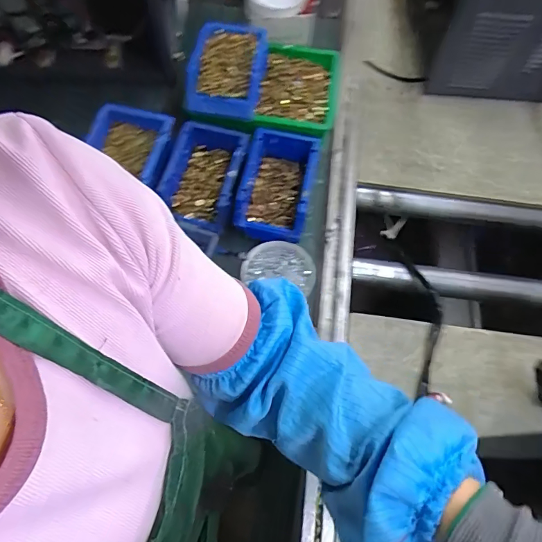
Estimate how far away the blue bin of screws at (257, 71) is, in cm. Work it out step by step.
Edge pixels: (232, 24), (218, 116)
Physical size ≈ 15.2 cm
Size in the image = √((232 - 218)² + (116 - 24)²) = 93 px
Focal length ≈ 400 px
Distance from the camera = focal length × physical size / size in the image = 400 × 15.2 / 93 = 65.4 cm
